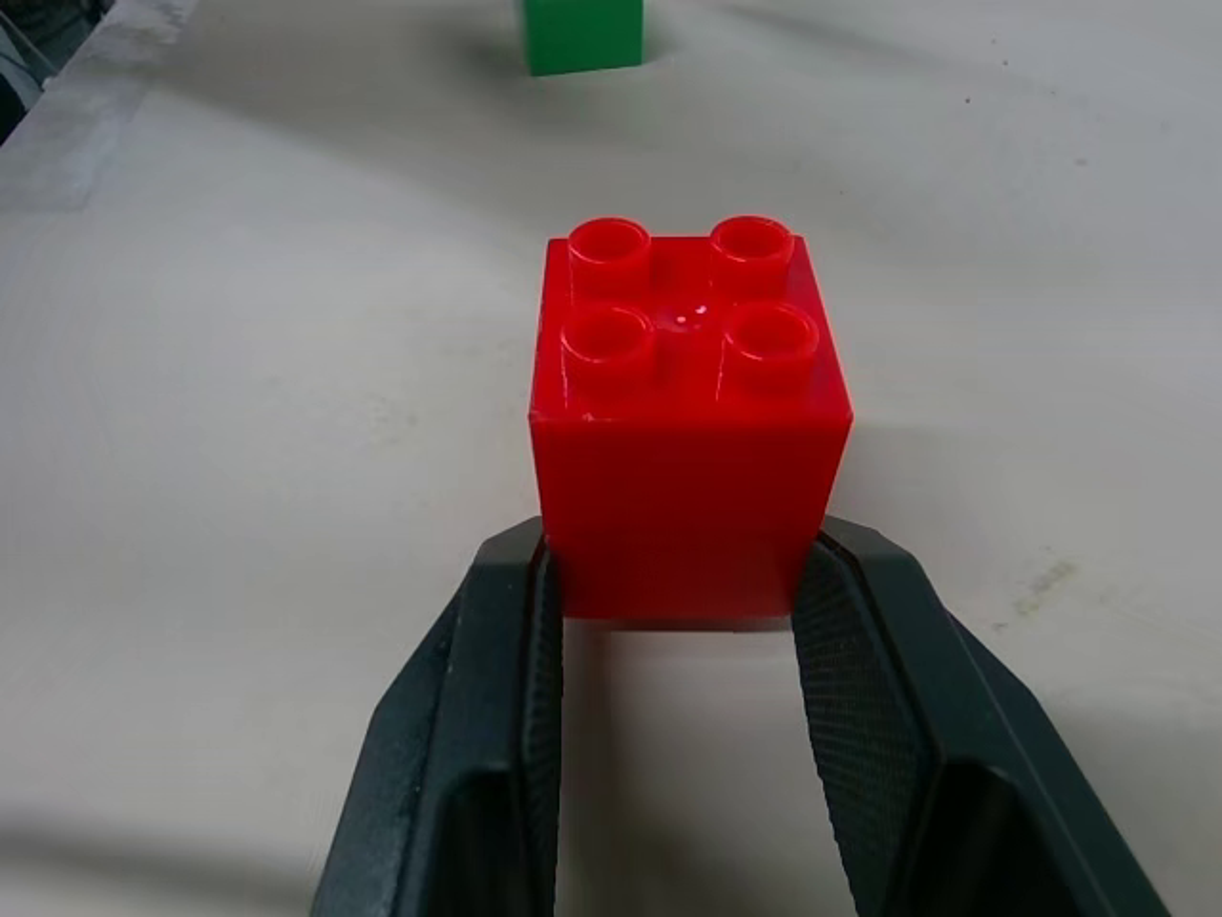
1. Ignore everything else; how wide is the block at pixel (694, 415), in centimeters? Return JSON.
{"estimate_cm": 3.0}
